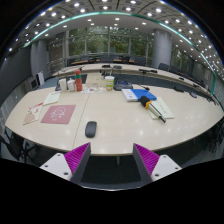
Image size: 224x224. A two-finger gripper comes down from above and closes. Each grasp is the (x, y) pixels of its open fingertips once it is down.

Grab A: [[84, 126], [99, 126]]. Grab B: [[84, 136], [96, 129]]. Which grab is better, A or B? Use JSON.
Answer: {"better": "A", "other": "finger_hits_object"}

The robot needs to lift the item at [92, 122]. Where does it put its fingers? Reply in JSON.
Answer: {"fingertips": [[84, 129], [98, 129]]}

